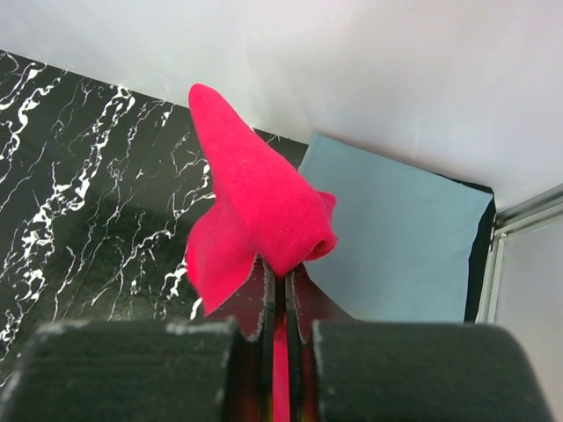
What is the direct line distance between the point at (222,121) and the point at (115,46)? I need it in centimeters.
About 39.8 centimeters

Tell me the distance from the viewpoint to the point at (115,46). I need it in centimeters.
About 46.7 centimeters

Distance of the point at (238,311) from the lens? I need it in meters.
About 0.084 meters

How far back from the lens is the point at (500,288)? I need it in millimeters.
About 505 millimeters

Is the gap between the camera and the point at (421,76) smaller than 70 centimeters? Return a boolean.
True

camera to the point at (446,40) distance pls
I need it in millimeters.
About 296 millimeters

